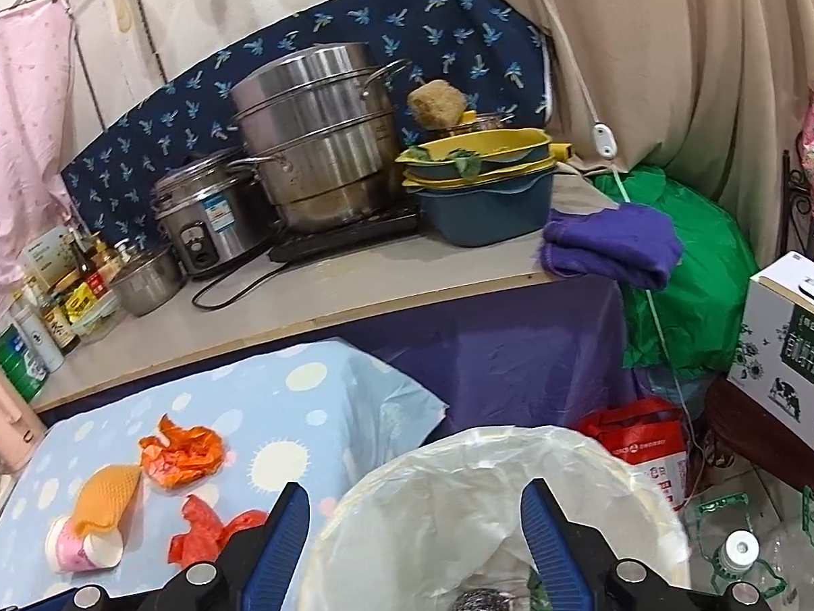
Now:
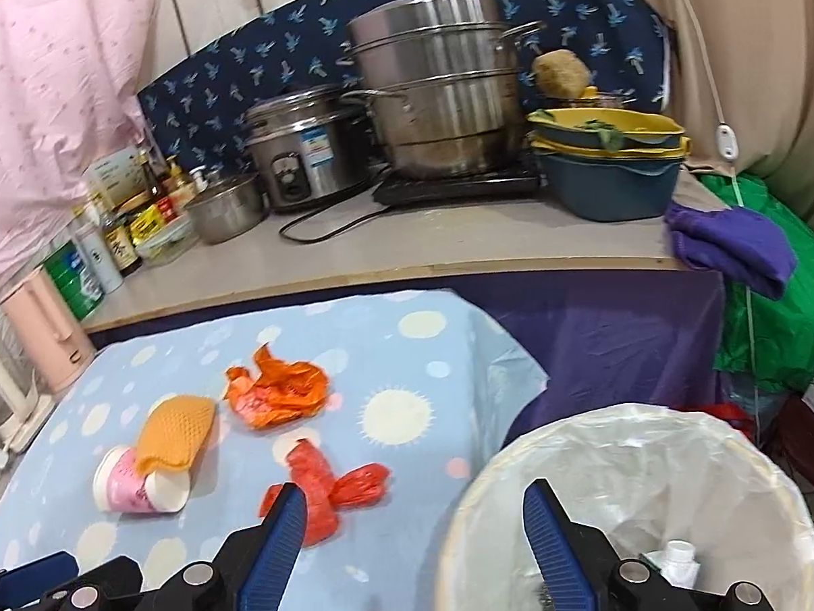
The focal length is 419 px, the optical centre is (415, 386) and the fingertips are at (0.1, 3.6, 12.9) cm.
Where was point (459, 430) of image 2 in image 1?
[332, 471]
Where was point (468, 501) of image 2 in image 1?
[322, 535]
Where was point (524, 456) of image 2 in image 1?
[374, 490]
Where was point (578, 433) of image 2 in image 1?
[424, 463]
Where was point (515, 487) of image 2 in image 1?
[374, 518]
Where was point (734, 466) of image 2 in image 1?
[591, 473]
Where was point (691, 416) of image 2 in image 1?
[537, 432]
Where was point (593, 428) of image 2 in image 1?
[436, 456]
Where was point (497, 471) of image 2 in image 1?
[349, 506]
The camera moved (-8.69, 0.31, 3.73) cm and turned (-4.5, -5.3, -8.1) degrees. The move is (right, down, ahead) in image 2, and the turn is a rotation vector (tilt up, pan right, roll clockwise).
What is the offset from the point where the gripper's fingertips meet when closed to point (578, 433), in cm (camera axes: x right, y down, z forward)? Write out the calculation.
Match in image 1: (424, 463)
Lens distortion: too large to triangulate
Depth ≈ 28.3 cm
Right of the camera ≈ 11.7 cm
Down from the camera ≈ 3.3 cm
Offset = (right, down, depth) - fingertips = (11.7, 3.3, 28.3) - (0.1, 3.6, 12.9) = (11.6, -0.3, 15.4) cm
Would closing now pinch that exact spot? no
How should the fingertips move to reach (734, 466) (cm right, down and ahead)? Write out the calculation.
Match in image 1: (591, 473)
Lens distortion: too large to triangulate
Depth ≈ 23.3 cm
Right of the camera ≈ 23.0 cm
Down from the camera ≈ 5.7 cm
Offset = (right, down, depth) - fingertips = (23.0, 5.7, 23.3) - (0.1, 3.6, 12.9) = (22.9, 2.1, 10.4) cm
Would closing now pinch that exact spot? no
